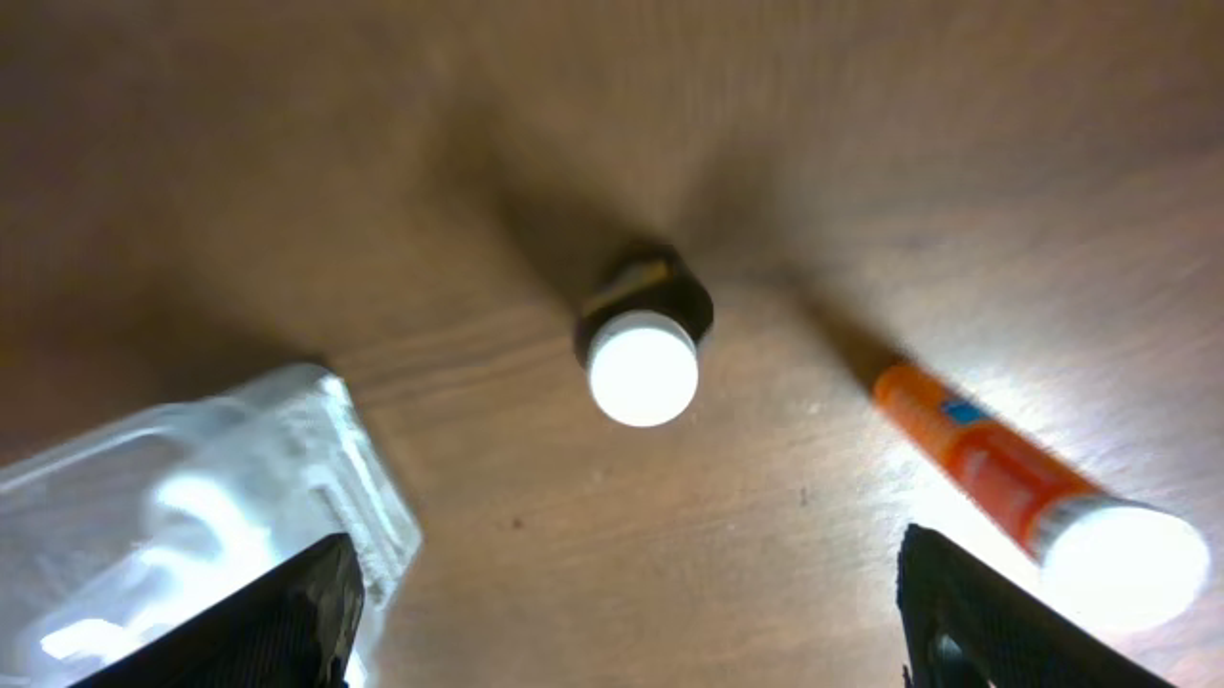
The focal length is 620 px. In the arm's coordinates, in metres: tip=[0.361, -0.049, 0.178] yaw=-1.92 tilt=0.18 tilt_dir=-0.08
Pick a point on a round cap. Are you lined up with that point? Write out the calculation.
Round cap: at (643, 352)
Going straight down, the gripper lands at: (621, 396)
Offset right in the picture ≈ 0.006 m
Offset up in the picture ≈ 0.013 m
Picture right, in the arm's axes = (cos(yaw), sin(yaw)) = (cos(-1.92), sin(-1.92)) = (-0.342, -0.940)
Picture up, in the arm's axes = (-sin(yaw), cos(yaw)) = (0.940, -0.342)
Move = offset right × picture right + offset up × picture up = 0.006 × (-0.342, -0.940) + 0.013 × (0.940, -0.342) = (0.010, -0.010) m
Goal = tip + move = (0.361, -0.049) + (0.010, -0.010) = (0.371, -0.059) m
Length of the move = √(0.010² + (-0.010)²) = 0.014 m
Lined up (within 0.02 m)? 0.014 < 0.02, so yes
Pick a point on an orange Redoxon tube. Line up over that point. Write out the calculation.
Orange Redoxon tube: at (1018, 480)
Going straight down, the gripper lands at: (621, 396)
Offset right in the picture ≈ 0.116 m
Offset up in the picture ≈ -0.025 m
Picture right, in the arm's axes = (cos(yaw), sin(yaw)) = (cos(-1.92), sin(-1.92)) = (-0.342, -0.940)
Picture up, in the arm's axes = (-sin(yaw), cos(yaw)) = (0.940, -0.342)
Move = offset right × picture right + offset up × picture up = 0.116 × (-0.342, -0.940) + (-0.025) × (0.940, -0.342) = (-0.063, -0.100) m
Goal = tip + move = (0.361, -0.049) + (-0.063, -0.100) = (0.298, -0.149) m
Length of the move = √((-0.063)² + (-0.100)²) = 0.118 m
Lined up already (within 0.02 m)? 0.118 ≥ 0.02, so no
